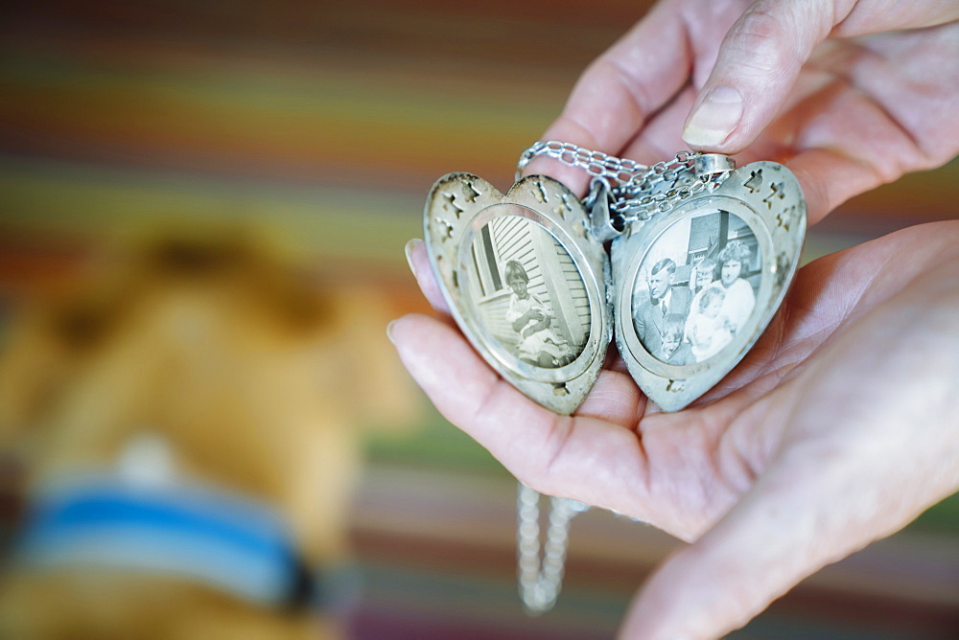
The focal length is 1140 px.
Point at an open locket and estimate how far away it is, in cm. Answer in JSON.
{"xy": [631, 288], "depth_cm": 24.1}
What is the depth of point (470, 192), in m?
0.228
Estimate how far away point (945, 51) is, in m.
0.273
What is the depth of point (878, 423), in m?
0.185
